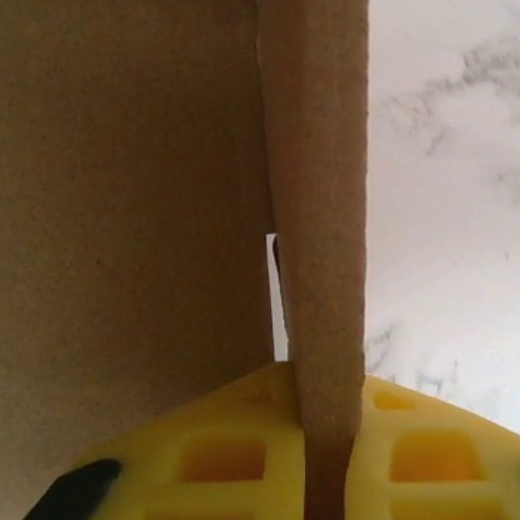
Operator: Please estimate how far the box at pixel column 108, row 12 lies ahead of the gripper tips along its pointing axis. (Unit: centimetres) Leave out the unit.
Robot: 3
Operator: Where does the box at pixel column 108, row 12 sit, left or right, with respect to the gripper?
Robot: left
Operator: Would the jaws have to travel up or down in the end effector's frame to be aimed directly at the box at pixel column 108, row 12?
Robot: up
